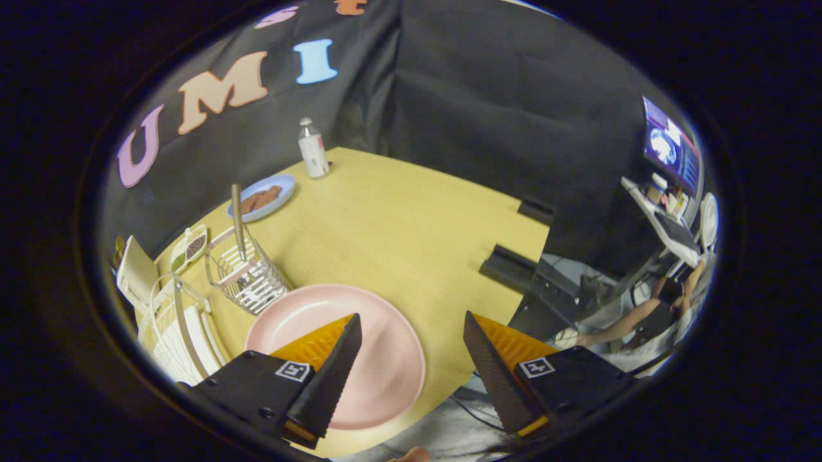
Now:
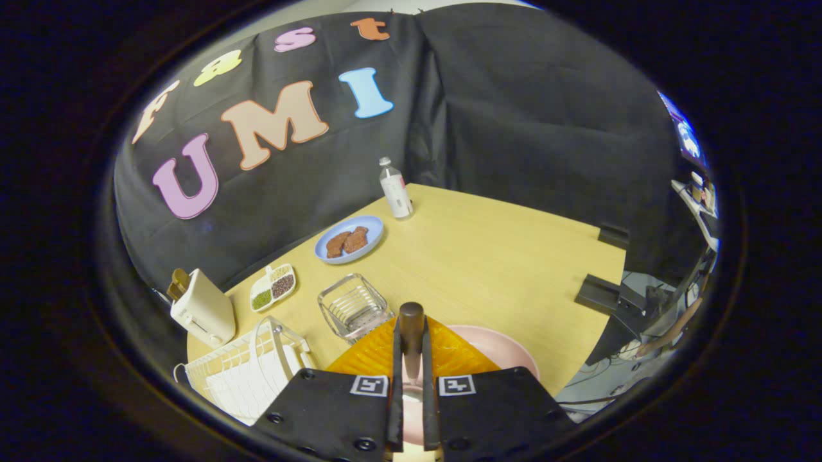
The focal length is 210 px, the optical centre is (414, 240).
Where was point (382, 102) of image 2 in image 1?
[326, 70]
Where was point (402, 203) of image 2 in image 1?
[317, 163]
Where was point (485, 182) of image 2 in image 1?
[416, 154]
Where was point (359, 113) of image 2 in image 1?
[300, 79]
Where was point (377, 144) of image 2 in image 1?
[311, 109]
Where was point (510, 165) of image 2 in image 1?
[444, 139]
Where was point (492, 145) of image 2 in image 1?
[430, 118]
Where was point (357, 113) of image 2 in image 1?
[298, 79]
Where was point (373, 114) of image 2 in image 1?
[313, 81]
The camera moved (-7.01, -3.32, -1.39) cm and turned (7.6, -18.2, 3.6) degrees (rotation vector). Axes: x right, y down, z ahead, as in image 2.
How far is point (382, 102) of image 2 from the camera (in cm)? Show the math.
Match in image 1: (326, 70)
Lens distortion: too large to triangulate
Estimated depth ≈ 73.1 cm
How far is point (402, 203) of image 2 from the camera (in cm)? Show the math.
Match in image 1: (317, 163)
Lens distortion: too large to triangulate
Estimated depth ≈ 59.7 cm
